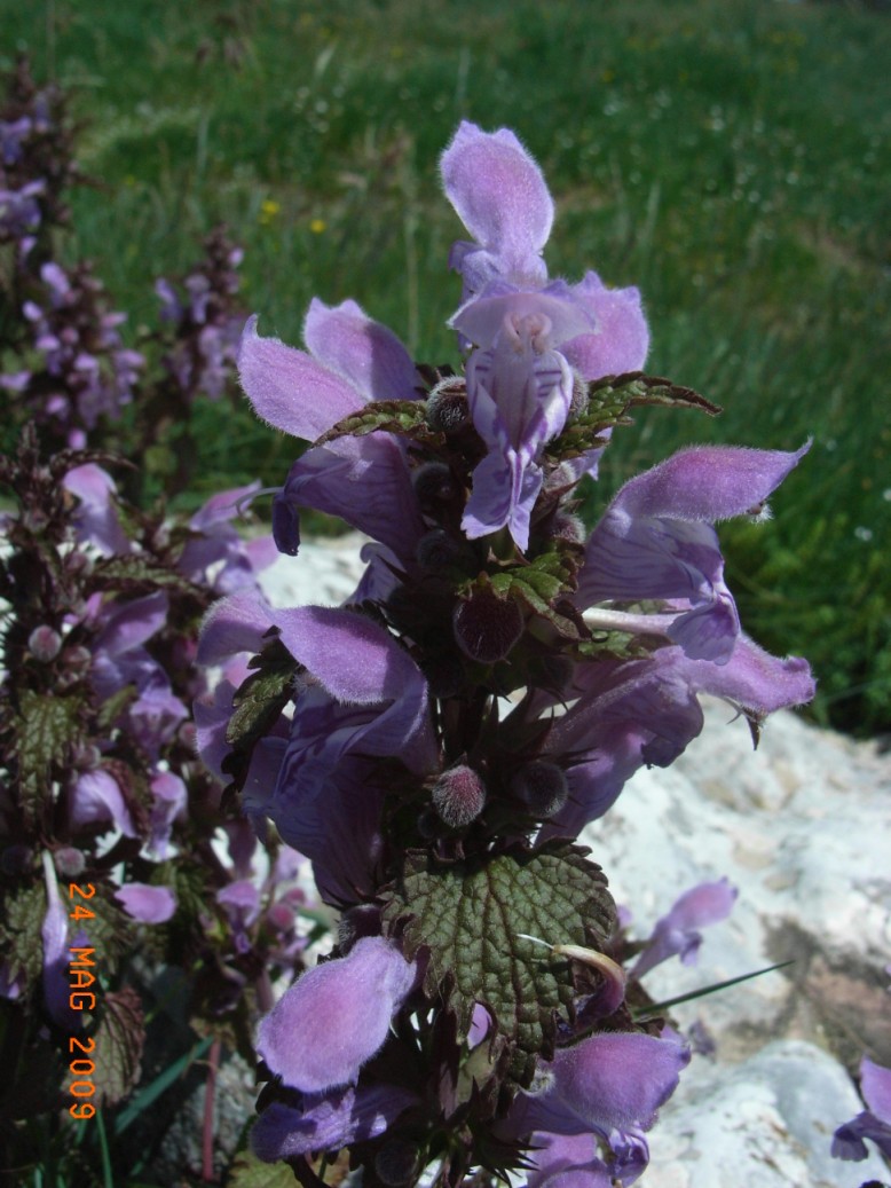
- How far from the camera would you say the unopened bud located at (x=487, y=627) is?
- 10.5 centimetres.
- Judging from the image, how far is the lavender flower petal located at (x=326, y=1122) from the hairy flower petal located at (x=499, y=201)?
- 6.1 centimetres.
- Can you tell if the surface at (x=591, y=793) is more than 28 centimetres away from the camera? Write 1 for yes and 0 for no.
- 0
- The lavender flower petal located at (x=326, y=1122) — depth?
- 11.5 centimetres.
